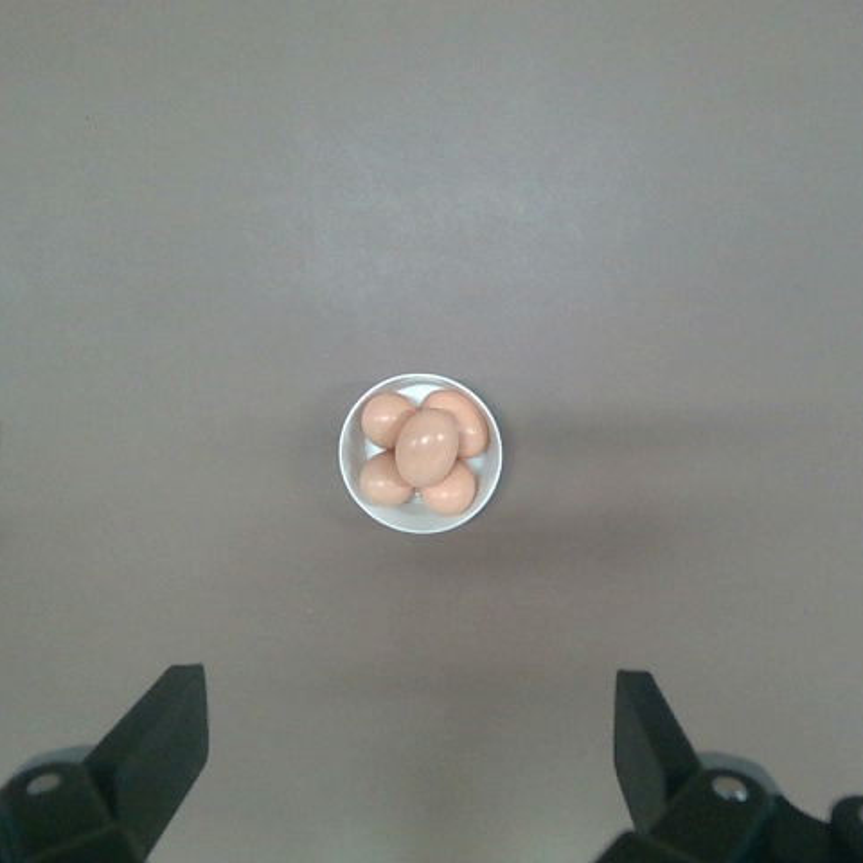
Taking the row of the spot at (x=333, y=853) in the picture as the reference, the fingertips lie above it.
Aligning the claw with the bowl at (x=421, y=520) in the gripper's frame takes 17 millimeters left and 45 millimeters down.
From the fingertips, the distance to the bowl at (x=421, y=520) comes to 353 millimeters.
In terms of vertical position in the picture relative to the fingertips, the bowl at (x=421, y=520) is further up.
